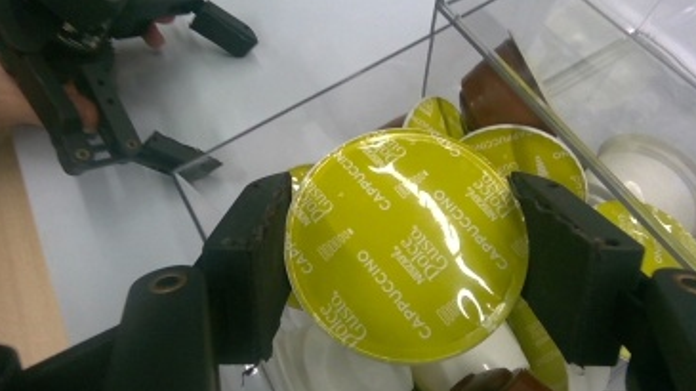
Question: Confirm or deny: the yellow-lidded coffee capsule at (x=407, y=231) is wider than 10 cm. (yes/no)
Answer: no

